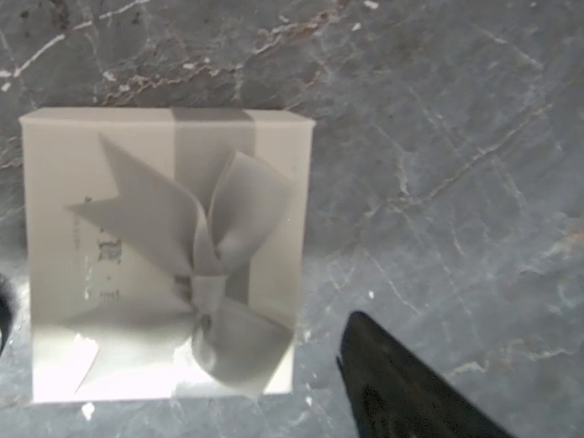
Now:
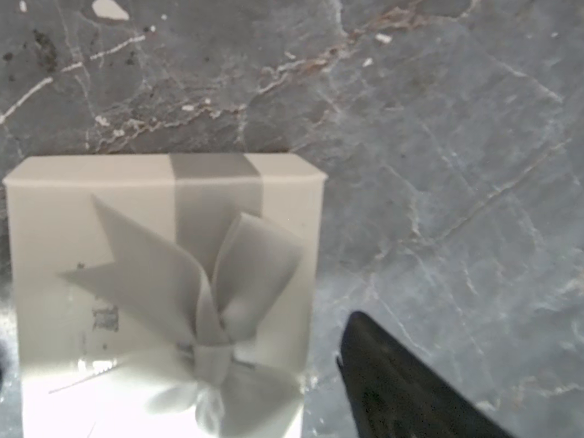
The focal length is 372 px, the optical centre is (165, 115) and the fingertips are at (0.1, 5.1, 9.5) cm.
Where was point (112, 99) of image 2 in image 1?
[119, 56]
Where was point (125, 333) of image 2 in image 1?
[127, 265]
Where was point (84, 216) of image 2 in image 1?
[92, 153]
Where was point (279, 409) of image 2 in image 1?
[271, 350]
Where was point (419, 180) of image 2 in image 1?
[406, 140]
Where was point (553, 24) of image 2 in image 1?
out of view
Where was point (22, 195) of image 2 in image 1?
[36, 131]
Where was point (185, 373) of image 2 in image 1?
[182, 304]
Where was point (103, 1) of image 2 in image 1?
out of view
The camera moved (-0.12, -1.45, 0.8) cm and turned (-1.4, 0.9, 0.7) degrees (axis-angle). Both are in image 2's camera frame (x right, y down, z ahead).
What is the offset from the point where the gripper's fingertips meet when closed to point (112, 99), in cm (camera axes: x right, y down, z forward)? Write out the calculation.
In image 1: (119, 56)
Lens distortion: small
Corrected for the turn = (119, 56) rotated by (1.4, -0.9, -0.7) degrees = (112, 47)
Disparity in y = 47 - 99 = -52 px
Pixels from centre = 47 - 115 = -68 px
Depth = (focal length · move down - pixels from centre · move ahead) / disparity = (372 · (-1.45) - (-68) · 0.8) / (-52) = (-539.4 - (-54.4)) / (-52) = -485 / (-52) = 9.3 cm
Right of the camera = (x - centre x) · depth / focal length = (112 - 165) · 9.3 / 372 = -1.3 cm
Down from the camera = (y - centre y) · depth / focal length = (99 - 115) · 9.3 / 372 = -0.4 cm
Offset = (right, down, depth) - fingertips = (-1.3, -0.4, 9.3) - (0.1, 5.1, 9.5) = (-1.4, -5.5, -0.2) cm
Between the fingers? no
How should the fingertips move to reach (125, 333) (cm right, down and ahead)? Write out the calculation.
In image 1: (127, 265)
Lens distortion: small
Corrected for the turn = (127, 265) rotated by (1.4, -0.9, -0.7) degrees = (123, 255)
Disparity in y = 255 - 333 = -78 px
Pixels from centre = 255 - 115 = 140 px
Depth = (focal length · move down - pixels from centre · move ahead) / disparity = (372 · (-1.45) - 140 · 0.8) / (-78) = (-539.4 - 112) / (-78) = -651.4 / (-78) = 8.4 cm
Right of the camera ≈ -0.9 cm
Down from the camera ≈ 4.6 cm
Offset = (right, down, depth) - fingertips = (-0.9, 4.6, 8.4) - (0.1, 5.1, 9.5) = (-1.0, -0.5, -1.1) cm
Between the fingers? yes
